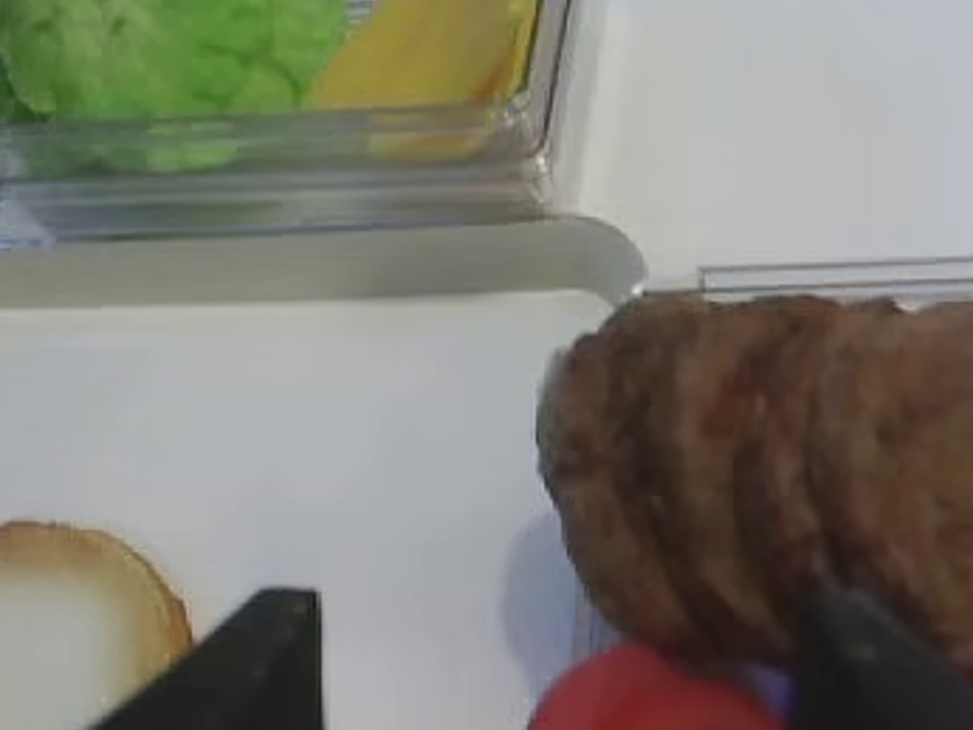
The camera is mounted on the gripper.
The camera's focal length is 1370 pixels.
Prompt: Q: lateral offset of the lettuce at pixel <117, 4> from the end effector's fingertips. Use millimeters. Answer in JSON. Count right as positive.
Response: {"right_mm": -145}

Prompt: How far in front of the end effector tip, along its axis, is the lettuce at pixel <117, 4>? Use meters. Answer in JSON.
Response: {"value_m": 0.375}

